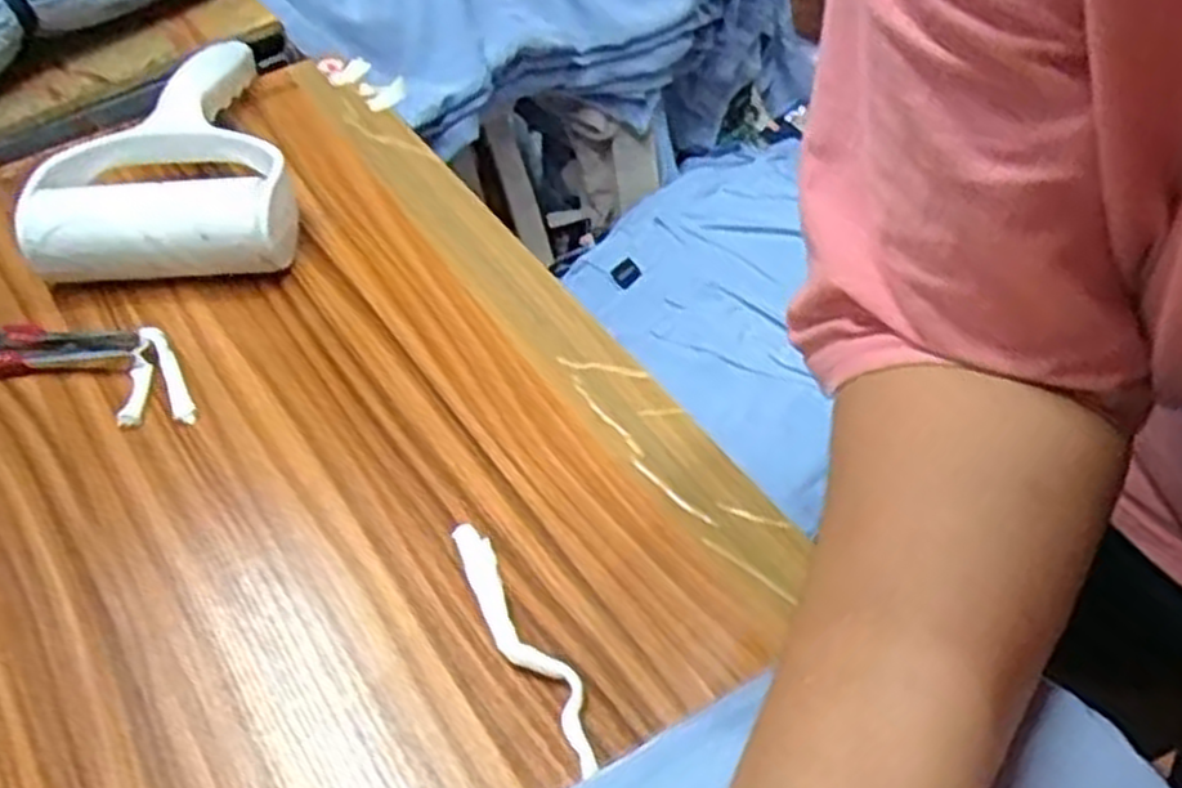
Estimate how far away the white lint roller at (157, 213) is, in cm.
49.7
